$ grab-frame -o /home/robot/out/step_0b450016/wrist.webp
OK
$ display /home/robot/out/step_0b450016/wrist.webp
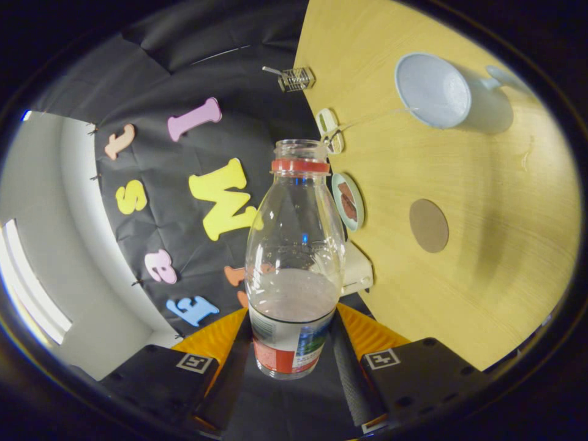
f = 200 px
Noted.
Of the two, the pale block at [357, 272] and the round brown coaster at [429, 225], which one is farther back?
The pale block

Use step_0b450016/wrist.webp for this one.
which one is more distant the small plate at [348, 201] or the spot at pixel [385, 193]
The small plate at [348, 201]

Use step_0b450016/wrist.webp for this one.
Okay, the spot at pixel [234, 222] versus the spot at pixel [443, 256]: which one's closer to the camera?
The spot at pixel [443, 256]

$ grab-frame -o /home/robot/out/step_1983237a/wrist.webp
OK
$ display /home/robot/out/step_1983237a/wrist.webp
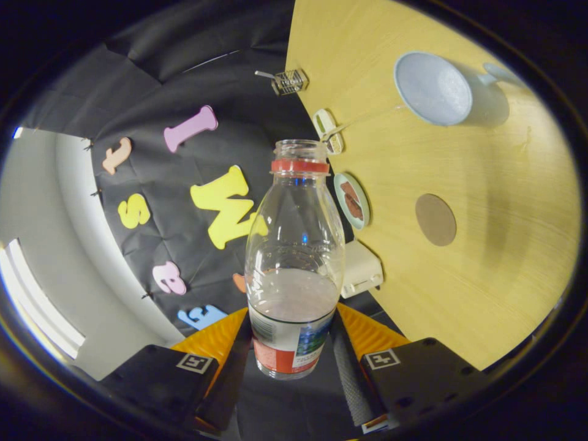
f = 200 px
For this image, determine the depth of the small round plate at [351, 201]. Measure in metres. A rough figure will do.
0.61 m

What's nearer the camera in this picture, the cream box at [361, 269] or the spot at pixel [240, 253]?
The cream box at [361, 269]

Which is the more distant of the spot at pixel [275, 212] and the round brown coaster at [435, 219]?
The round brown coaster at [435, 219]

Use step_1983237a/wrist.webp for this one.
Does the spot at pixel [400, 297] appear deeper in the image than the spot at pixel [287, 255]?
Yes

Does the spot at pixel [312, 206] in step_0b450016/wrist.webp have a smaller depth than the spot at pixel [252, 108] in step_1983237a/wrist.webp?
Yes

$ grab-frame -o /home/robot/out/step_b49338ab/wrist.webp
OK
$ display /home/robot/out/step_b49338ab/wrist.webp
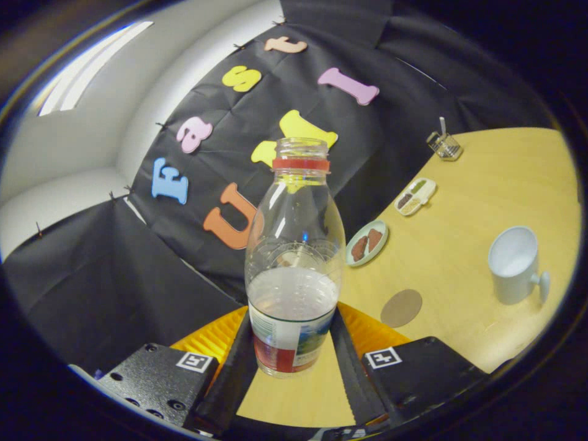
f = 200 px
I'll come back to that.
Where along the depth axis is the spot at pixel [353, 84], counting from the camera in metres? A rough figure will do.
0.74 m

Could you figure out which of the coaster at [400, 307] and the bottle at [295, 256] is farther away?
The coaster

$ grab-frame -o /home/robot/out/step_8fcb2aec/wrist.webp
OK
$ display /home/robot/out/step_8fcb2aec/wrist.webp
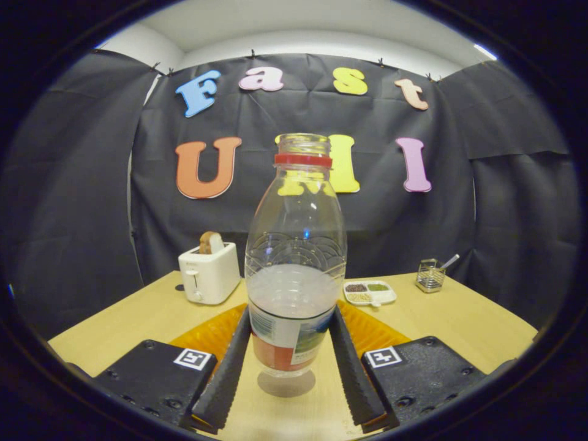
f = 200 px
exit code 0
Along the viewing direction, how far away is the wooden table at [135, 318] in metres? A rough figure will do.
0.33 m

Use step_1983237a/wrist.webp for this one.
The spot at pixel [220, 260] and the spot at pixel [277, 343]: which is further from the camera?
The spot at pixel [220, 260]

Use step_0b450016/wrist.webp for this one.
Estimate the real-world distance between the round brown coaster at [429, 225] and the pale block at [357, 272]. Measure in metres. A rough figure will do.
0.32 m

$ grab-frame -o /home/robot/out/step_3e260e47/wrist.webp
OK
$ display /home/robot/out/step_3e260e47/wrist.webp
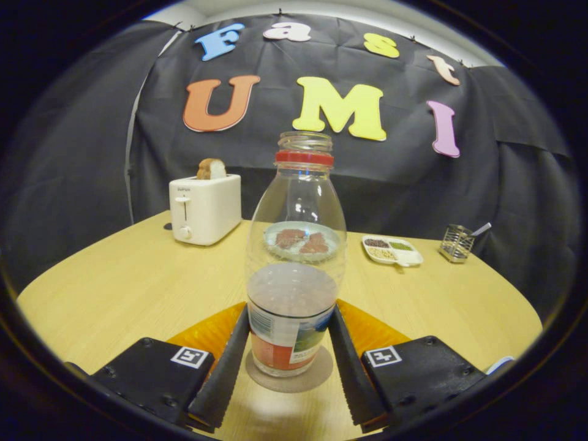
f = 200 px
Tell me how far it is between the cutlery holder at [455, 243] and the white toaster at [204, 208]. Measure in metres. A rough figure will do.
0.66 m

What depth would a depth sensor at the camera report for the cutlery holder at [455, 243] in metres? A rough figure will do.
0.44 m

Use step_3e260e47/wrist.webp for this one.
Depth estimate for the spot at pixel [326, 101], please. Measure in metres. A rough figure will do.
0.62 m

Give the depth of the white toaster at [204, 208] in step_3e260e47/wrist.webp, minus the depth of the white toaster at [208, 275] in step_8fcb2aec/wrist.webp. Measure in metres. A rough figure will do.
-0.08 m

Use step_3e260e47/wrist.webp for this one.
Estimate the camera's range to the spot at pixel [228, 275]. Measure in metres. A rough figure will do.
0.32 m

